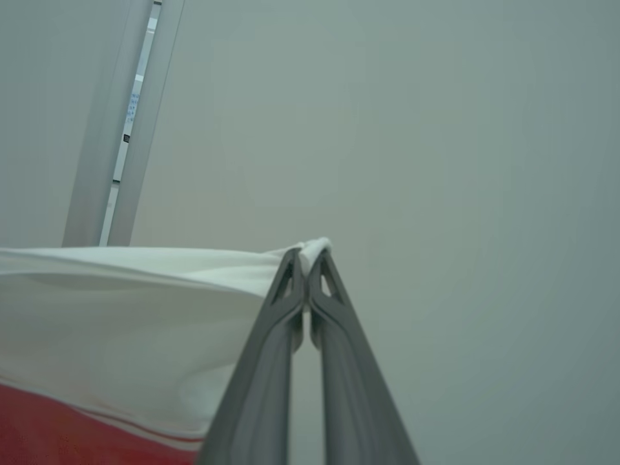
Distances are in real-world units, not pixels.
Length of the straight line joining the point at x=495, y=371 and the point at x=305, y=177? Roughly is fine. Use a full sentence.
=> The point at x=305, y=177 lies at a distance from the point at x=495, y=371 of about 0.40 meters.
How far does the camera sit from the point at x=413, y=240? Roughly is fine. Use a full sentence.
=> In this image, the depth of the point at x=413, y=240 is roughly 0.46 meters.
Can you tell how far the point at x=53, y=72 is from the camera? Roughly is fine. Use a full sentence.
=> In this image, the depth of the point at x=53, y=72 is roughly 0.42 meters.
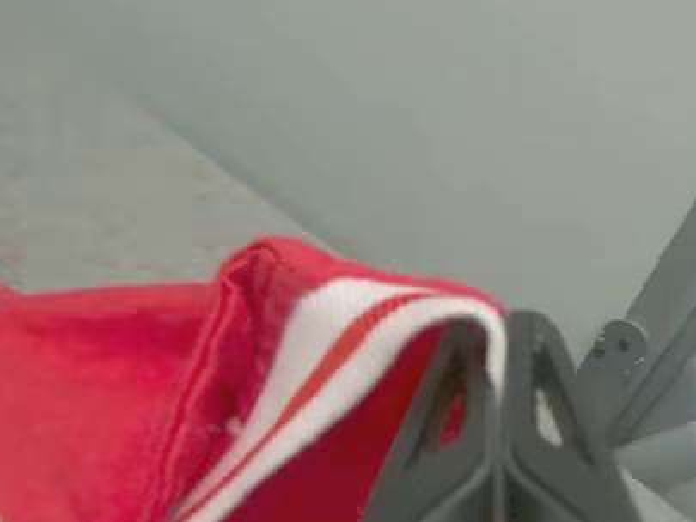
Length of the straight line joining the point at x=62, y=227 and the point at x=624, y=42? Roughly is fine. Use a full sentence.
=> The point at x=624, y=42 lies at a distance from the point at x=62, y=227 of about 0.35 meters.
How far does the camera sit from the point at x=157, y=160? Roughly is fine. Use a full sentence.
=> In this image, the depth of the point at x=157, y=160 is roughly 0.37 meters.
Can you tell how far the point at x=609, y=205 is from the camera? Roughly is fine. Use a full sentence.
=> In this image, the depth of the point at x=609, y=205 is roughly 0.55 meters.
